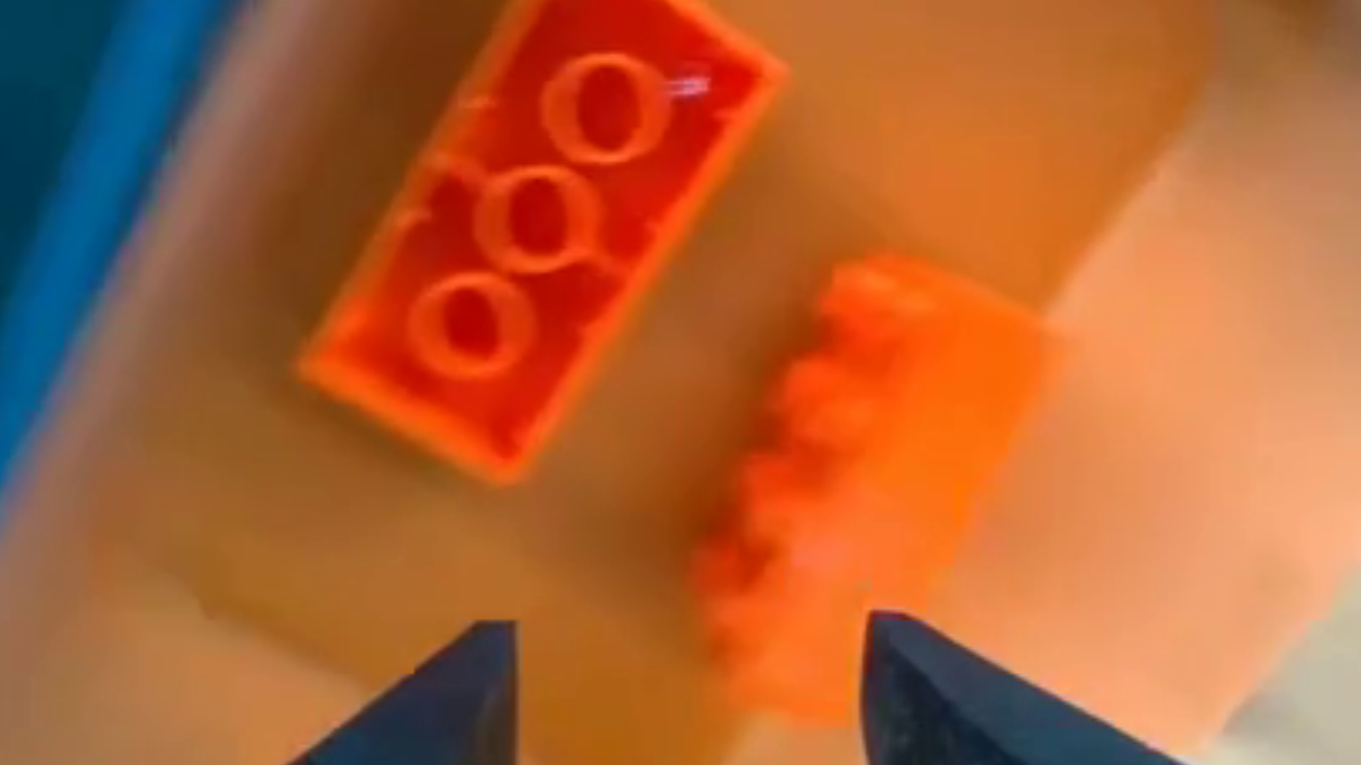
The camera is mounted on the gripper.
The orange block at (901, 402) is approximately 3 cm in width.
The orange block at (901, 402) is at a depth of 16 cm.
Measured end to end, the orange block at (901, 402) is approximately 7 cm.
